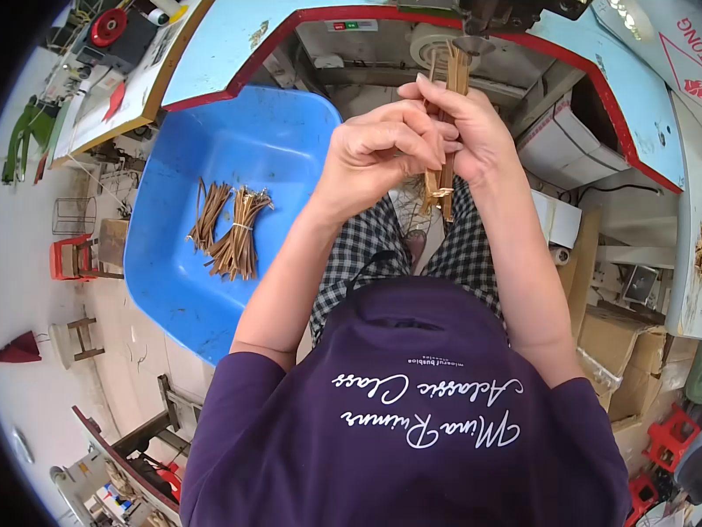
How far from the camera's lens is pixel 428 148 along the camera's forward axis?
172mm

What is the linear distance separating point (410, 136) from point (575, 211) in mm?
800

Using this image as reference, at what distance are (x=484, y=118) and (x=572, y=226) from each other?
2.390 feet

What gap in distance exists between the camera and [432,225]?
97.3 centimetres

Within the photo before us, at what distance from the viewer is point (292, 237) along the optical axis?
0.251 metres

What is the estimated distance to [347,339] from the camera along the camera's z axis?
0.294 m

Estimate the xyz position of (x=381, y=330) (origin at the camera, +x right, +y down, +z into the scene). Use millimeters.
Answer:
(34, 78, 303)

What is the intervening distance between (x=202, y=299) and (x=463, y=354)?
24.85 inches

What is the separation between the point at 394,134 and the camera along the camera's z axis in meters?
0.163

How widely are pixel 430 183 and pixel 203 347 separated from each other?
0.589 meters

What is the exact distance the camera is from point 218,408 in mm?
191

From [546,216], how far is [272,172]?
0.770 meters

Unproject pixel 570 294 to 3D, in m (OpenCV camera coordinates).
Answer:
(0.687, 0.097, 0.640)

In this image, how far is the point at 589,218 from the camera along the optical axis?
58.3cm

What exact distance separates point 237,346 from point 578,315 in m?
0.827

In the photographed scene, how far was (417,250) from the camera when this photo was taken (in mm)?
929

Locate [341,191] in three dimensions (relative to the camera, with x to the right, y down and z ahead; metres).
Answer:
(-0.008, -0.054, 0.197)

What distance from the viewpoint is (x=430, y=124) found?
17.2 cm
